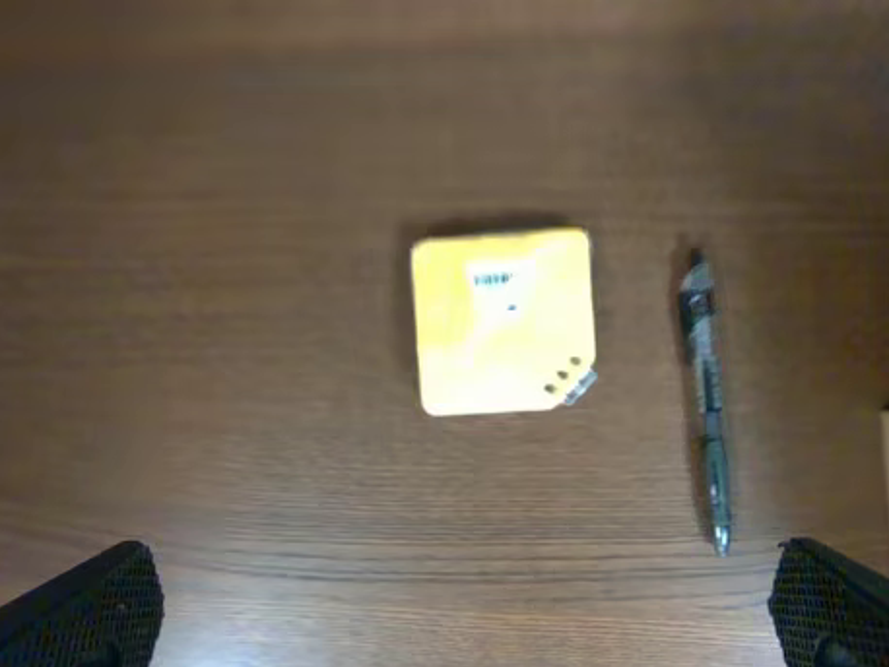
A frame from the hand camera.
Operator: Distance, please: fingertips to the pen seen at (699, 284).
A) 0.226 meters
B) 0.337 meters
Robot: A
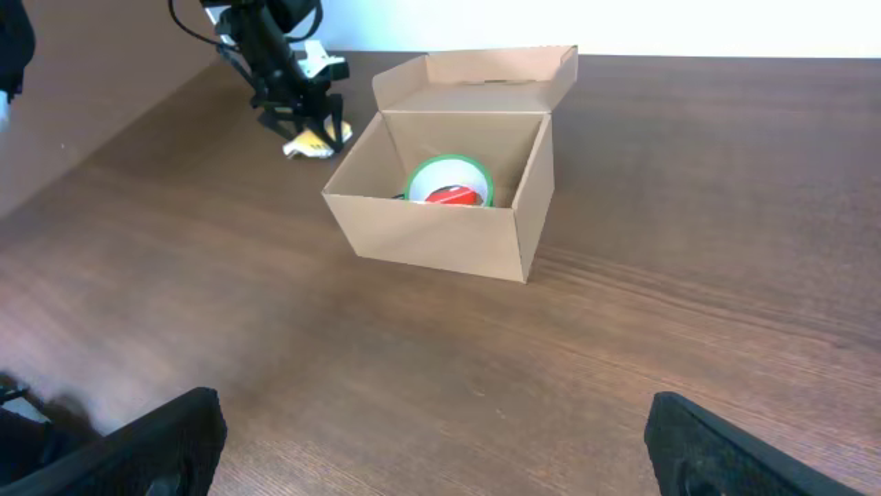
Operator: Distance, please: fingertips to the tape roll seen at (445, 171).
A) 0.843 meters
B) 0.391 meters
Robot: B
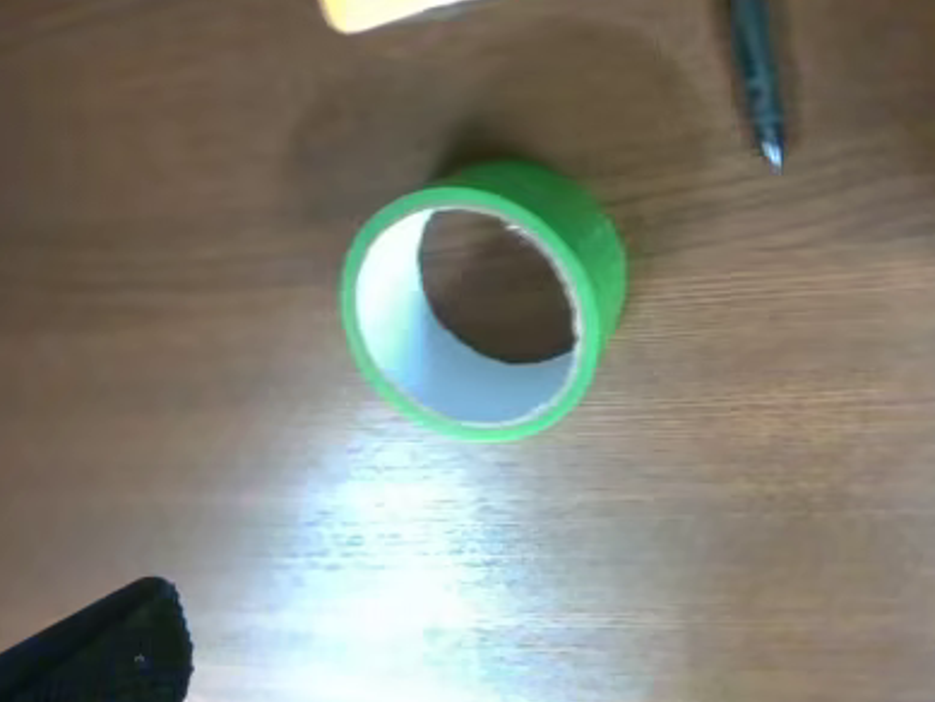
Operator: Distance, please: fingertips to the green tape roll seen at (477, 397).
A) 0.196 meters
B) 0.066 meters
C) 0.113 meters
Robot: A
